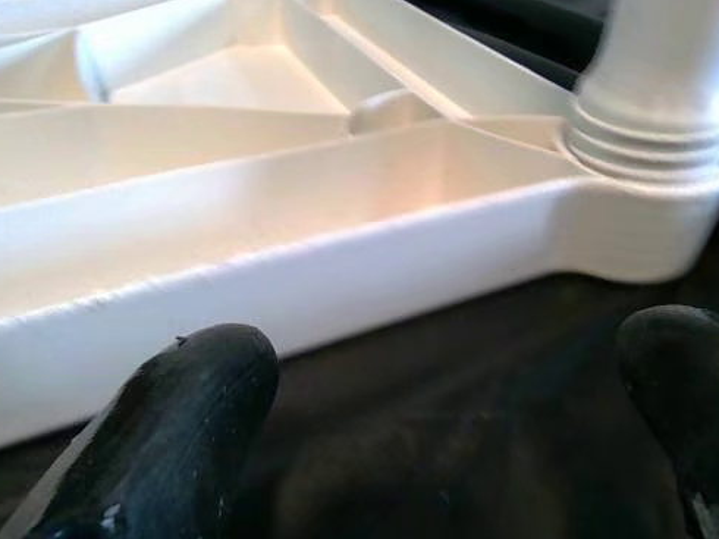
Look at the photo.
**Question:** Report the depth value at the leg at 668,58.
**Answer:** 14.0 cm

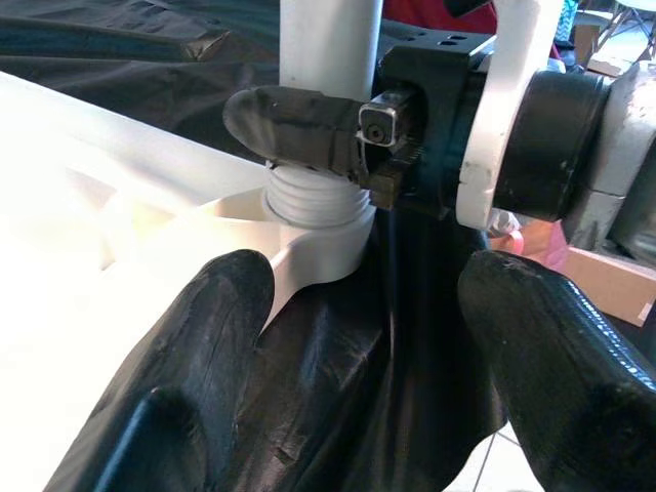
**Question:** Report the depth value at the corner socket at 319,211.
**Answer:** 16.9 cm

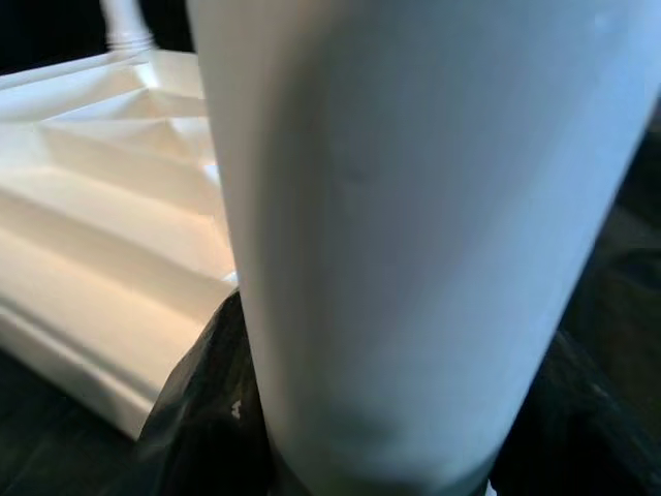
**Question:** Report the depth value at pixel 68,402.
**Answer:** 15.5 cm

